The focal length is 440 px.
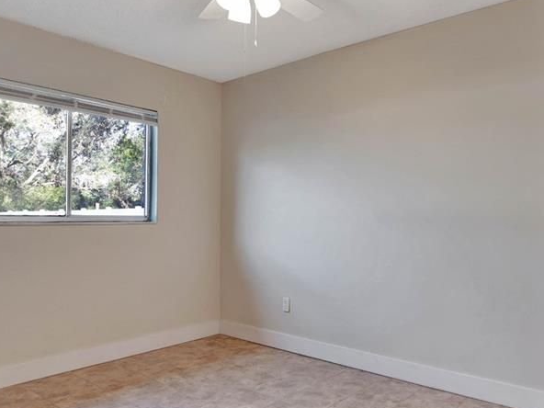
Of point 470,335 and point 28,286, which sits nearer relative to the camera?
point 470,335

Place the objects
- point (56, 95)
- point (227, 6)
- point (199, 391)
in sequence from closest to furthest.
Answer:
point (227, 6), point (199, 391), point (56, 95)

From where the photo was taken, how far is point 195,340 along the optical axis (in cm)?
421

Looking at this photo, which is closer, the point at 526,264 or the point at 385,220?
the point at 526,264

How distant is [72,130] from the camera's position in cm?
363

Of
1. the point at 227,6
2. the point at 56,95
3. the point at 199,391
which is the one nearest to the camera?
the point at 227,6

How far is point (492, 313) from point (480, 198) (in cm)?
72

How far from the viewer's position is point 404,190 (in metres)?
3.06

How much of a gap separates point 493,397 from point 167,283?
2.80 metres

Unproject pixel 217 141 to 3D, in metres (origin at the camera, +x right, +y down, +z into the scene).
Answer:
(-0.51, -0.61, 4.50)

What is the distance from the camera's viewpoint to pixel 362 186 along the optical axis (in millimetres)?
3323

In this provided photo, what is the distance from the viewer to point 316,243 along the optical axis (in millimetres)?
3629

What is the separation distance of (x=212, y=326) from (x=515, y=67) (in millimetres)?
3414

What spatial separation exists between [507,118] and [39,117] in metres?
3.23

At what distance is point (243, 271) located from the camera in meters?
4.24

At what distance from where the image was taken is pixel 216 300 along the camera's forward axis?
4.44 m

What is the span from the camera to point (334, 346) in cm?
344

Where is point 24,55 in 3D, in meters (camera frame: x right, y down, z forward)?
(-1.68, -1.02, 3.34)

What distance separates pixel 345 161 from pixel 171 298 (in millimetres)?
2010

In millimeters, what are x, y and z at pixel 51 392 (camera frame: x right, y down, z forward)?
(-1412, 1238, 3042)

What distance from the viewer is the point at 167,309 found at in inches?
161

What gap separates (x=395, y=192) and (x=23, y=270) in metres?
2.67
